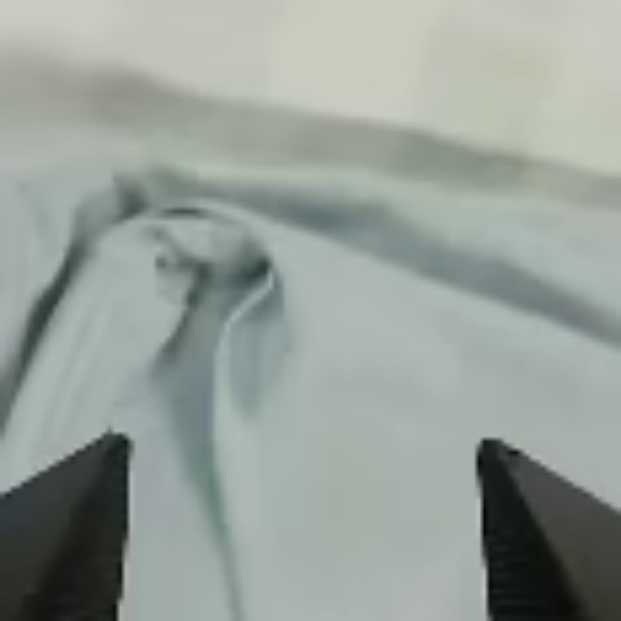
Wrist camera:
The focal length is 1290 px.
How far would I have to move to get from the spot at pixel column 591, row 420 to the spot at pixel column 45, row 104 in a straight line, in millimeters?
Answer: roughly 185mm
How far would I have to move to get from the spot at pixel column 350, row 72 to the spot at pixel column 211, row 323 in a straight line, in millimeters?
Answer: roughly 68mm
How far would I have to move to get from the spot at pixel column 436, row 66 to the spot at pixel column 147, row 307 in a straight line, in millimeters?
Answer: roughly 92mm
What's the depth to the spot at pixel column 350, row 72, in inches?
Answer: roughly 11.9in
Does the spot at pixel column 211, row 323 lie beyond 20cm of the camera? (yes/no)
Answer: yes
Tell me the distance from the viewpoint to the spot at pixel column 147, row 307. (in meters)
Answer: roughly 0.299m
